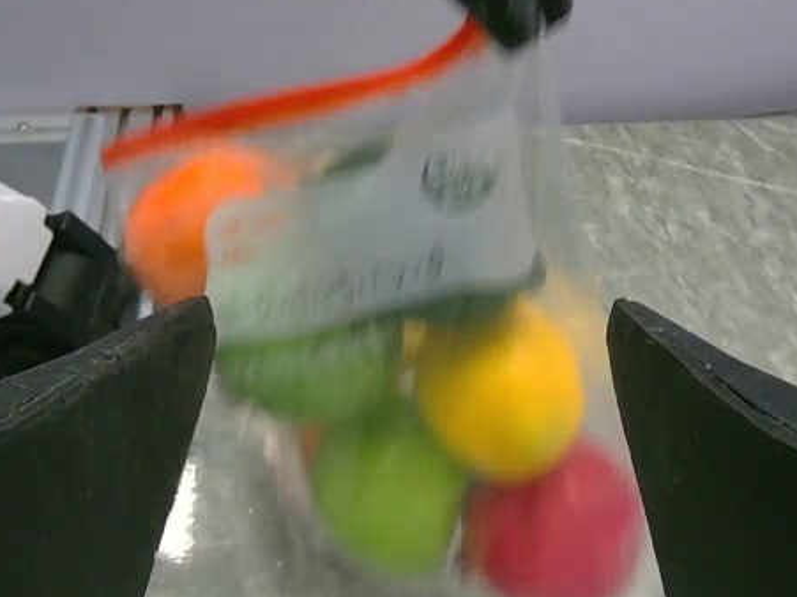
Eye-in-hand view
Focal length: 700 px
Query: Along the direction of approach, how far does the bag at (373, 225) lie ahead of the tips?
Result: About 6.1 centimeters, forward only.
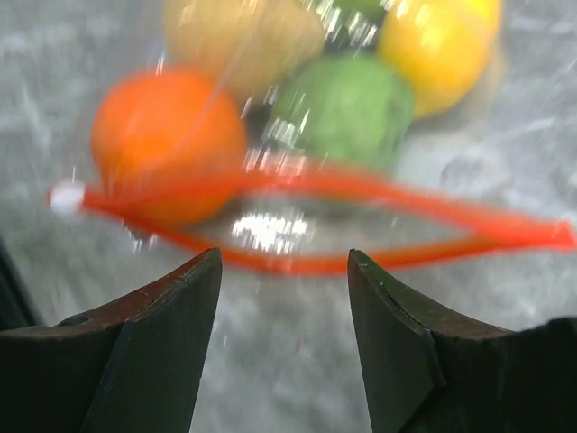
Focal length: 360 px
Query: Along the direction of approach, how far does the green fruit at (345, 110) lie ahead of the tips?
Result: About 6.4 centimeters, forward only.
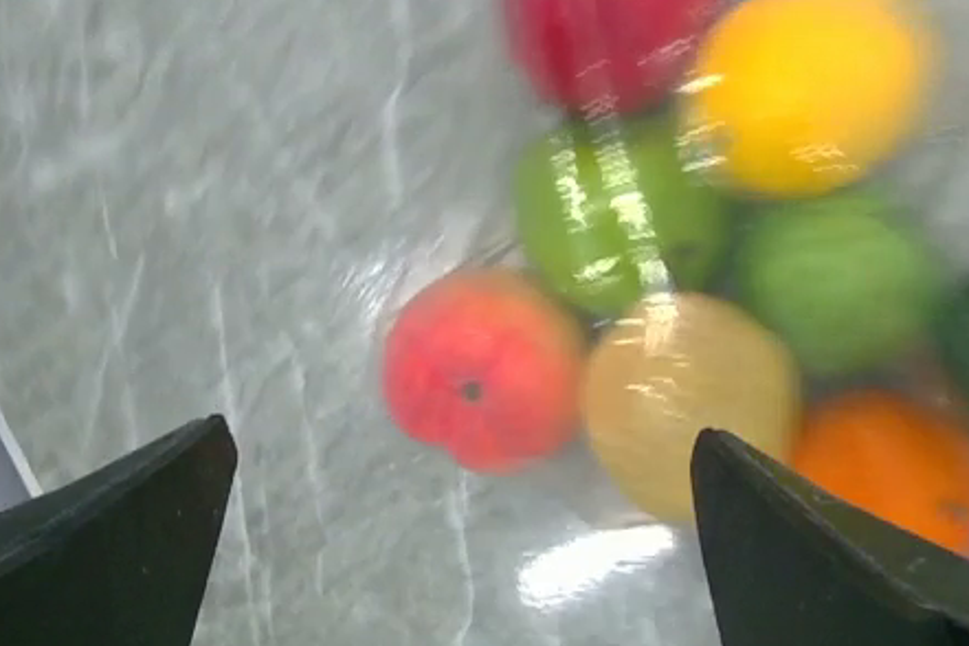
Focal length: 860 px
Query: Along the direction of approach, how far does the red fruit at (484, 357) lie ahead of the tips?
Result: About 10.8 centimeters, forward only.
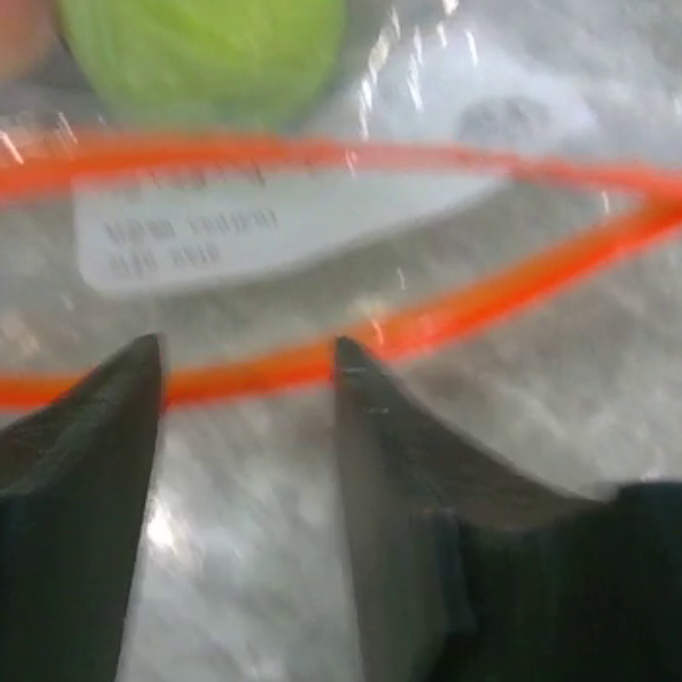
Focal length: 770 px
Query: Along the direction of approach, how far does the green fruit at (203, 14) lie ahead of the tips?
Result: About 8.9 centimeters, forward only.
